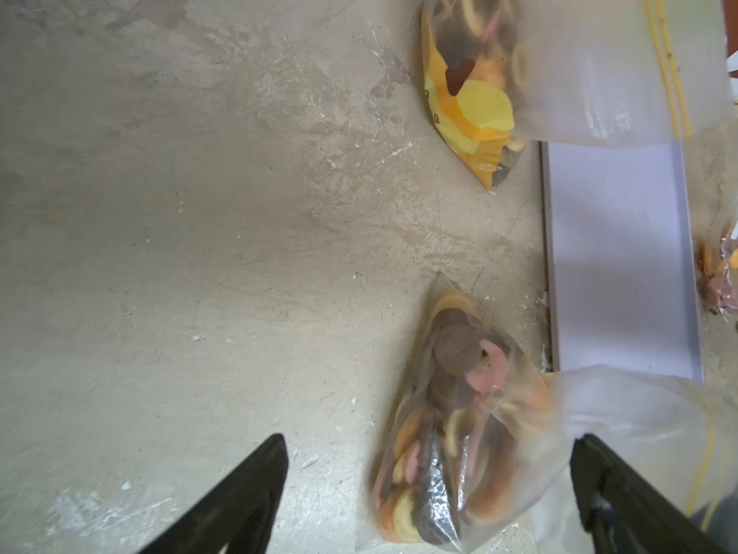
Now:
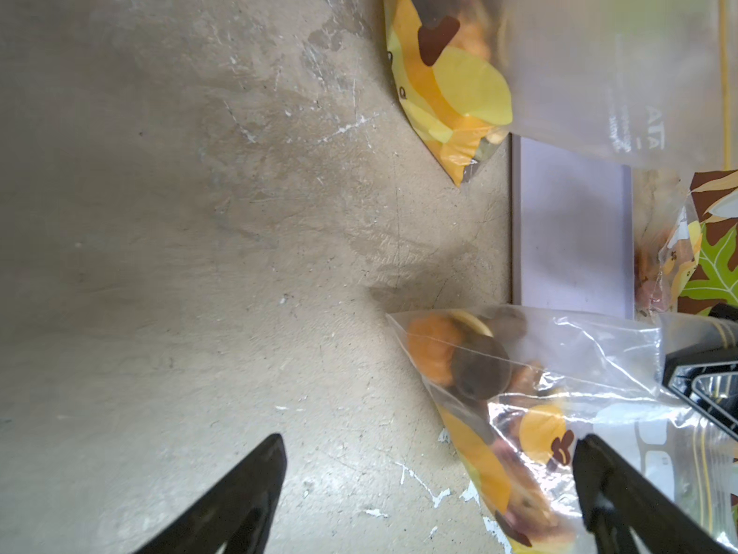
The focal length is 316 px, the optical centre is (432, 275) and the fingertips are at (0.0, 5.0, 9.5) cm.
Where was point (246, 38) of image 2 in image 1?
[330, 100]
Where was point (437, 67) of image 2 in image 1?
[460, 95]
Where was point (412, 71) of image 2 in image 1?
[442, 102]
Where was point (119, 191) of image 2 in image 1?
[259, 203]
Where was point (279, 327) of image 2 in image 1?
[352, 296]
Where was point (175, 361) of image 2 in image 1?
[288, 313]
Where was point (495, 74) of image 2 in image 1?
[501, 93]
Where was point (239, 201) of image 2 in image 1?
[326, 207]
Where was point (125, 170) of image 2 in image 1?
[262, 190]
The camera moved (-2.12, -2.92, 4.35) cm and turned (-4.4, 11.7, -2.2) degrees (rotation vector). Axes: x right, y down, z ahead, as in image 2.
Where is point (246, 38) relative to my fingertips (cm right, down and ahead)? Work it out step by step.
In image 1: (330, 100)
Lens distortion: small
Corrected for the turn = (330, 100) rotated by (4.4, -11.7, 2.2) degrees = (254, 42)
Shift in x = 254 - 246 = 8 px, too small to triangulate
Depth ≈ 14.6 cm
Right of the camera ≈ -8.6 cm
Down from the camera ≈ -10.3 cm
From the fingertips = (right, down, depth) - fingertips = (-8.6, -10.3, 14.6) - (0.0, 5.0, 9.5) = (-8.6, -15.3, 5.1) cm
Between the fingers? no
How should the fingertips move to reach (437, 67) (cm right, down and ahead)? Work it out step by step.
In image 1: (460, 95)
Lens distortion: small
Corrected for the turn = (460, 95) rotated by (4.4, -11.7, 2.2) degrees = (403, 61)
Shift in x = 403 - 437 = -34 px
Pixels from centre = 403 - 432 = -29 px
Depth = (focal length × move right - pixels from centre × move ahead) / shift = (316 × (-2.12) - (-29) × 4.35) / (-34) = (-669.92 - (-126.15)) / (-34) = -543.77 / (-34) = 16.0 cm
Right of the camera ≈ 0.3 cm
Down from the camera ≈ -9.9 cm
From the fingertips = (right, down, depth) - fingertips = (0.3, -9.9, 16.0) - (0.0, 5.0, 9.5) = (0.3, -14.9, 6.5) cm
Between the fingers? no
